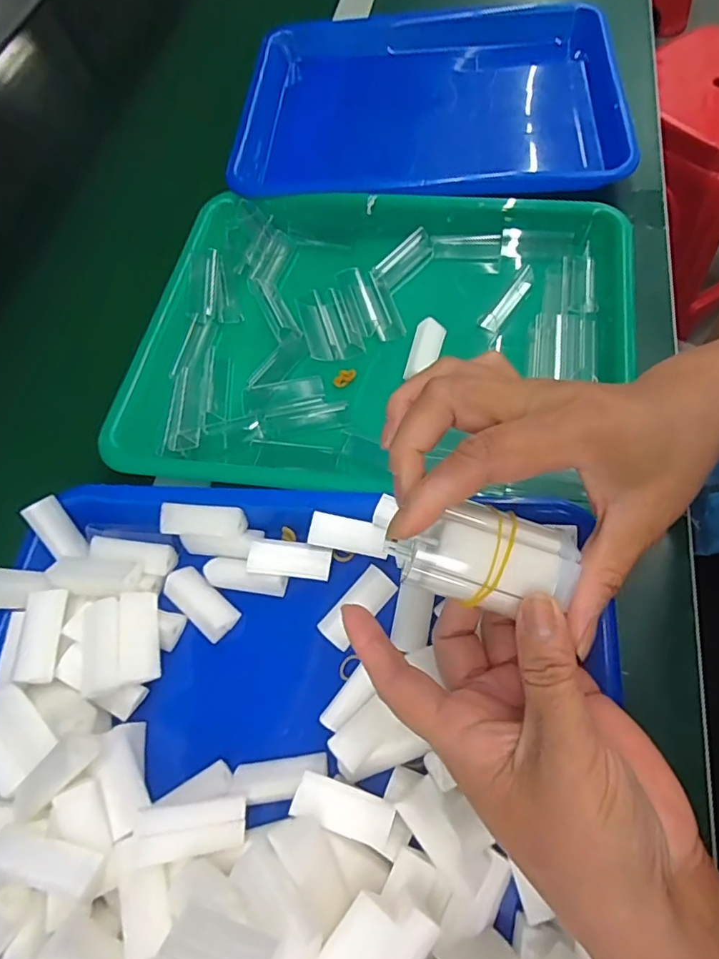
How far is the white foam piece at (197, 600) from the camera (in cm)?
30.8
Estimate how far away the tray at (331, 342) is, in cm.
39.0
